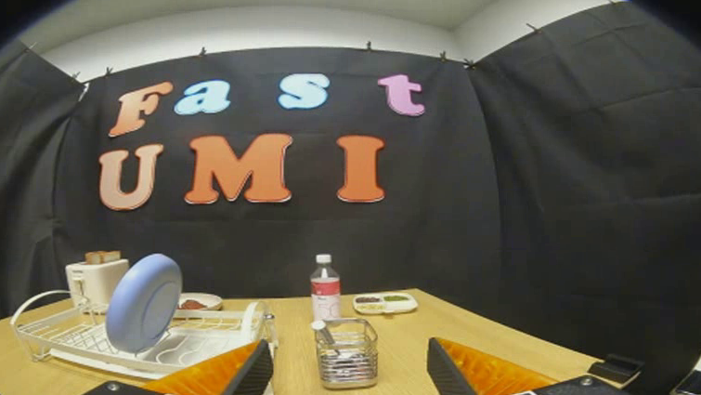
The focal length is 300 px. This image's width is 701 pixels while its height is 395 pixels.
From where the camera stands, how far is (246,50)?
1004mm

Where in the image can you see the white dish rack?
[84, 332]

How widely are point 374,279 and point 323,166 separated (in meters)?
0.435

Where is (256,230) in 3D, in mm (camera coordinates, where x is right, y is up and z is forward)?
(-283, -108, 883)

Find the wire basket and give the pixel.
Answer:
[347,352]

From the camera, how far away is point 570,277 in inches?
28.04

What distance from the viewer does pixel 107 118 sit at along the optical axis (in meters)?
0.861

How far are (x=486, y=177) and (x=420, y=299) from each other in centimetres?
59.3

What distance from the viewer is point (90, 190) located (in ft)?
2.620

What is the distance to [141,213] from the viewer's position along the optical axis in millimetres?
828

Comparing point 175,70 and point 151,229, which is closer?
point 151,229

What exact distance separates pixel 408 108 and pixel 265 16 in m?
1.225

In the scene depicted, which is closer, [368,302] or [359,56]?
[368,302]

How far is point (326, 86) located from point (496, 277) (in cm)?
98.5

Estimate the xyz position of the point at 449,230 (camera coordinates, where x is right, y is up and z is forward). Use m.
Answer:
(0.336, -0.118, 0.985)

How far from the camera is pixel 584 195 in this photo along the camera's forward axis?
714 millimetres

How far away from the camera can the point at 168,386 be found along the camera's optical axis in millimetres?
76

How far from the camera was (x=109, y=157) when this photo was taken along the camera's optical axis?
83.8cm

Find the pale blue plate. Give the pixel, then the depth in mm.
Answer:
(143, 303), 283 mm

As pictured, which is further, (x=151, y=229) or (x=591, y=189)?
(x=151, y=229)
